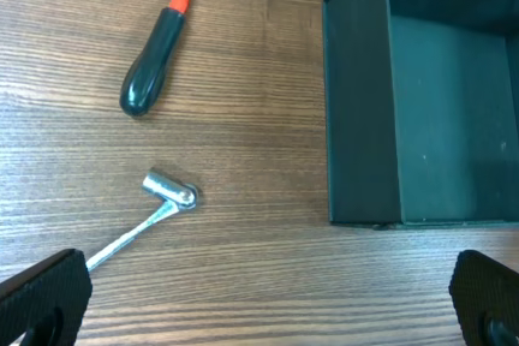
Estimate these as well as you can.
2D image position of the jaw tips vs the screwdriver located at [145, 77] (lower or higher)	lower
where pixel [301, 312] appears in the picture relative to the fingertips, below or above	below
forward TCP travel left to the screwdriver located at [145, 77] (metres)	0.16
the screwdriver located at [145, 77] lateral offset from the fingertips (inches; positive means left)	3
